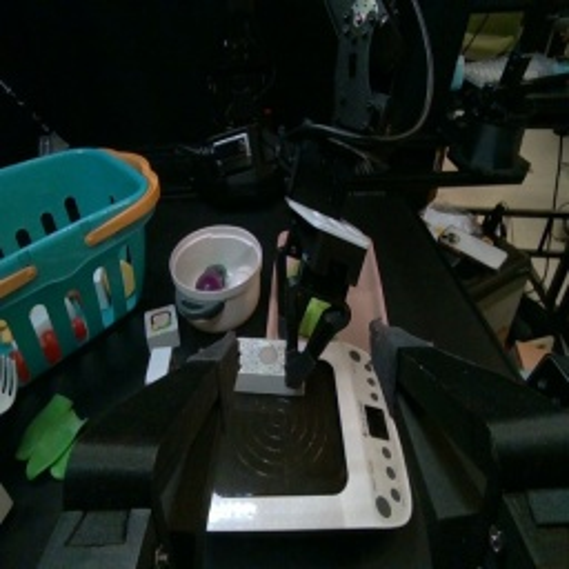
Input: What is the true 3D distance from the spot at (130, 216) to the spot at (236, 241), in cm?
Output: 13.4 cm
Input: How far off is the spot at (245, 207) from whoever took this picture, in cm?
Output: 60.3 cm
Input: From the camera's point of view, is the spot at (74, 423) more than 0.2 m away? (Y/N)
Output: Y
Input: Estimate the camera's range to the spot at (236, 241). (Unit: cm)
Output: 45.4 cm
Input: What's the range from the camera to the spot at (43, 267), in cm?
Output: 31.2 cm
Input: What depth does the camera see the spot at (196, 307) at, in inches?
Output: 15.1 in
